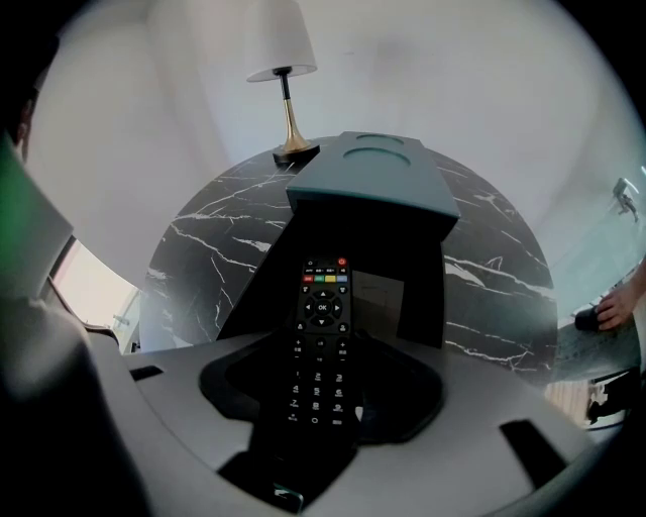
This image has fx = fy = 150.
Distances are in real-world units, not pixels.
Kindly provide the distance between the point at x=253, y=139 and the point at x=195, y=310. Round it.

About 86cm.

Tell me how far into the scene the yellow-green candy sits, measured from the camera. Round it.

Not in the image.

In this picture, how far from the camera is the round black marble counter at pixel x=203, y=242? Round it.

About 20cm.

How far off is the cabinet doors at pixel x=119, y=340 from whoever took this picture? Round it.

Cabinet doors not visible.

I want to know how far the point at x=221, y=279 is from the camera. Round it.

About 16cm.

